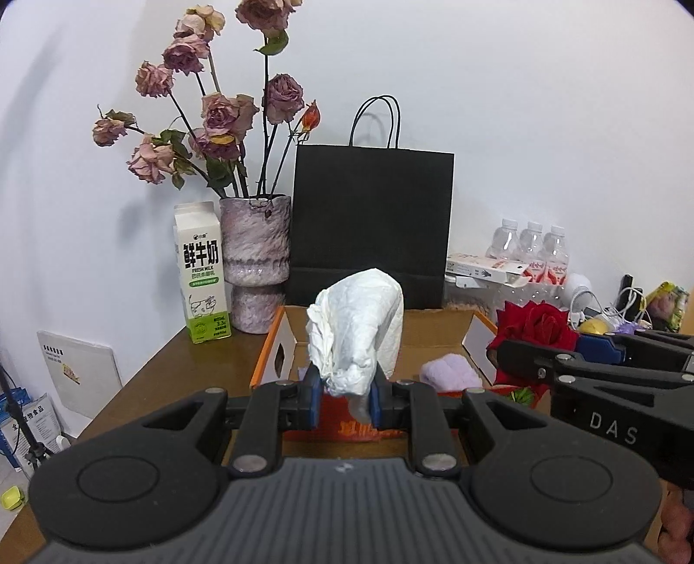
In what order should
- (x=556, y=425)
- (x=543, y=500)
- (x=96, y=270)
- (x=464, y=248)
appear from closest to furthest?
(x=543, y=500) → (x=556, y=425) → (x=464, y=248) → (x=96, y=270)

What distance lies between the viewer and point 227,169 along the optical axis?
0.482 metres

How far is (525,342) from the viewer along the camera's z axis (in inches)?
5.89

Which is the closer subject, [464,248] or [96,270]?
[464,248]

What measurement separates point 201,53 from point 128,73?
441 millimetres

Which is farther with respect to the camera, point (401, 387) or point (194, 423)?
point (401, 387)

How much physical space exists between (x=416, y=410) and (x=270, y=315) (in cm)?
50.5

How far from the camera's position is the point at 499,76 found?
0.500m

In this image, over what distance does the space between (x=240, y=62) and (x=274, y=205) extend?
33.9 centimetres

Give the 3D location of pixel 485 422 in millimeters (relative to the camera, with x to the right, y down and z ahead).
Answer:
(36, 34, 73)

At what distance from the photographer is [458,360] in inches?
15.36

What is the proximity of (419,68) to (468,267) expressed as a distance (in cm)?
39.7

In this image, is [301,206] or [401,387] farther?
[301,206]

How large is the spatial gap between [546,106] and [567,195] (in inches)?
7.87

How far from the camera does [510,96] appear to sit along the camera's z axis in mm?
512

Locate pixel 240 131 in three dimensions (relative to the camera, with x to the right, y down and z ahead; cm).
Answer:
(-14.5, -21.7, 39.2)

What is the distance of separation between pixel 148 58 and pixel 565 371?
883mm

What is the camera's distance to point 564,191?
56.5cm

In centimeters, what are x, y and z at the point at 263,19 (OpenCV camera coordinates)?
(-9.2, -30.4, 26.0)

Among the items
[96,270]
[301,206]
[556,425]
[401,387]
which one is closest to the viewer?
[556,425]

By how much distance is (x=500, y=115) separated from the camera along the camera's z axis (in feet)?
1.734

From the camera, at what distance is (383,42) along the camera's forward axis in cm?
49.6

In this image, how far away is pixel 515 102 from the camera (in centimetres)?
51.5
